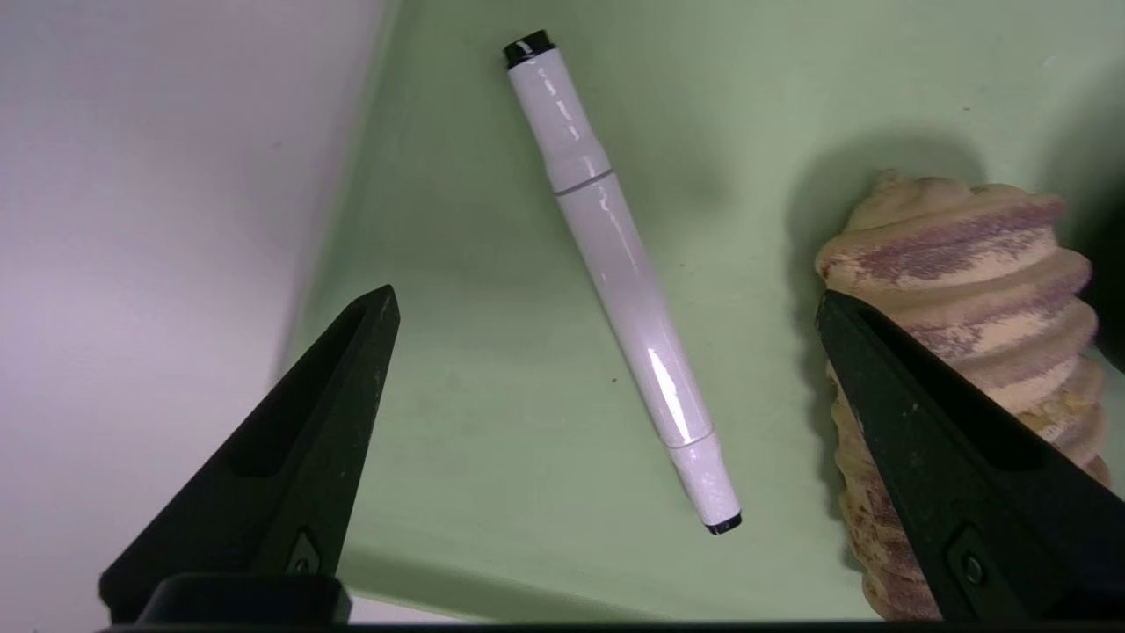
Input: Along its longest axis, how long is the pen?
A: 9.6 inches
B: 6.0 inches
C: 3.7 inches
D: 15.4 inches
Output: B
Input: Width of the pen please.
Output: 0.7 inches
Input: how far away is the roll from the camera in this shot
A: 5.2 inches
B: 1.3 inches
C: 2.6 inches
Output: A
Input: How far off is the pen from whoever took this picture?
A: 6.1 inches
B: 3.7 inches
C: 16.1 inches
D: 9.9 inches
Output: A
